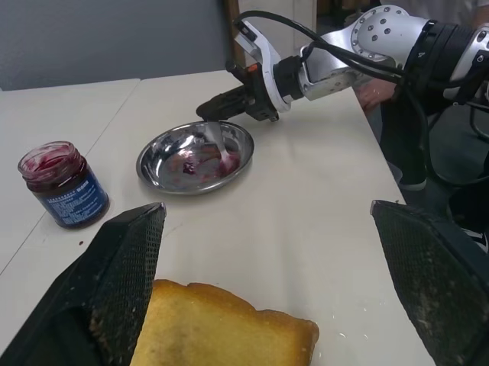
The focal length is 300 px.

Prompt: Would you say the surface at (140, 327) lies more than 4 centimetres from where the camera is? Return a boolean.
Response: true

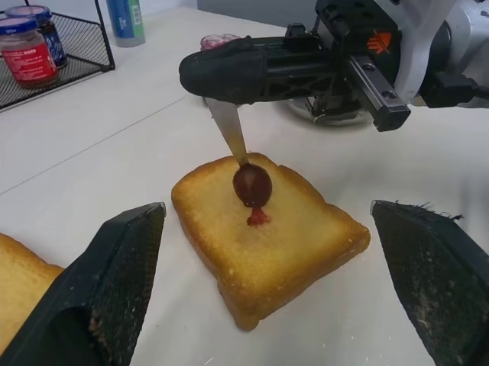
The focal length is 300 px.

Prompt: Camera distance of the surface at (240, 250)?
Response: I'd say 20.6 centimetres.

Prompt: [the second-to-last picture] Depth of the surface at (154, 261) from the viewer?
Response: The camera is 9.1 centimetres from the surface at (154, 261).

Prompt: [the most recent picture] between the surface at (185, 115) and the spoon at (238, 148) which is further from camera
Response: the surface at (185, 115)

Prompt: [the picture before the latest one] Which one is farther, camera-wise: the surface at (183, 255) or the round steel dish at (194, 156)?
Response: The round steel dish at (194, 156) is more distant.

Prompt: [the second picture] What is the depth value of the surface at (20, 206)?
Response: About 25.3 centimetres.

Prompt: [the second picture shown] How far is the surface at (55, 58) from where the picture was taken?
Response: Roughly 45.7 centimetres.

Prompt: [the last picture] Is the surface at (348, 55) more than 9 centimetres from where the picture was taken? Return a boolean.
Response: true

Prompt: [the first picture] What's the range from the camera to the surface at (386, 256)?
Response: It's 9.3 centimetres away.

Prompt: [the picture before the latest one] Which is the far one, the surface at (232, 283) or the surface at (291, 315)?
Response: The surface at (232, 283) is the farther one.

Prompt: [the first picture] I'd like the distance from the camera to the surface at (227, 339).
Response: Approximately 19.8 centimetres.

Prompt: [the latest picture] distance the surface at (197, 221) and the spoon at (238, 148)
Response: 6.5 centimetres

